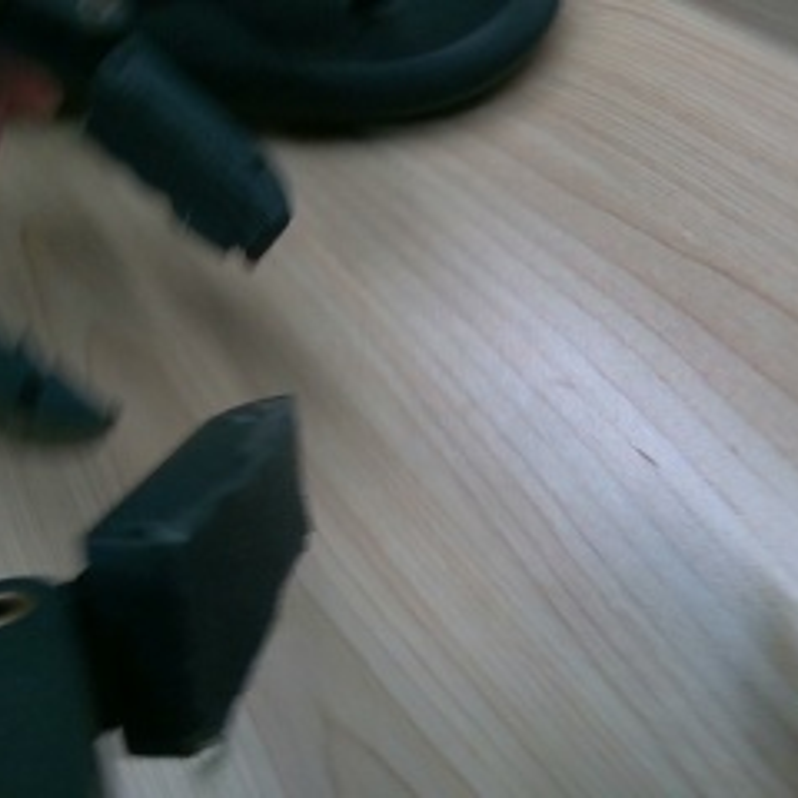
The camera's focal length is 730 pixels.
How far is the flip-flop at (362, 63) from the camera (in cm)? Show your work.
True size ≈ 10.5 cm
Endpoints: (174, 63), (523, 63)
Size in pixels = 523 − 174 = 349 px
Depth = focal length × true size ÷ size in pixels = 730 × 10.5 ÷ 349 = 22.0 cm
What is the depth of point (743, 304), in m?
0.161
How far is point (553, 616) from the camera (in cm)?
13.6
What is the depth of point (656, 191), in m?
0.182
